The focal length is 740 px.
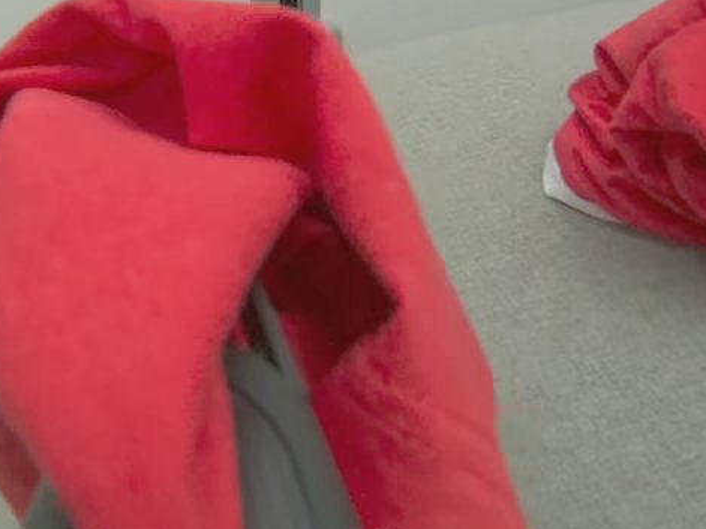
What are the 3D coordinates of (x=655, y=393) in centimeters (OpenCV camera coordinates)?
(9.7, 4.2, 26.6)

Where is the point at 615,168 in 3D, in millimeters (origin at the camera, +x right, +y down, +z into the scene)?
(99, -38, 306)

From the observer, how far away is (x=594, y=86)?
1.117 feet

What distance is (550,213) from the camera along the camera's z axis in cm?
33.4

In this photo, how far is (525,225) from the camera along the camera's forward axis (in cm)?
33.0

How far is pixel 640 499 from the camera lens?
9.49 inches

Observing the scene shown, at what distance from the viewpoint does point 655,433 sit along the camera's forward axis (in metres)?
0.256

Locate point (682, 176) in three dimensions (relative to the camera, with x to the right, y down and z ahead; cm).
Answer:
(11.2, -3.1, 27.9)

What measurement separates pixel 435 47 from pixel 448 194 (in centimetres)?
16.9

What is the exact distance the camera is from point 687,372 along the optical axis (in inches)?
10.68

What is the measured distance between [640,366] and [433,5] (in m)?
0.615

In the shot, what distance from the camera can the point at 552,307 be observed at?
0.969 ft

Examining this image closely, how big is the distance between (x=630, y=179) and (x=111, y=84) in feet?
0.785

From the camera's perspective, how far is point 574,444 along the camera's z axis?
256 millimetres

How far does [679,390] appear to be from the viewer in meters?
0.266
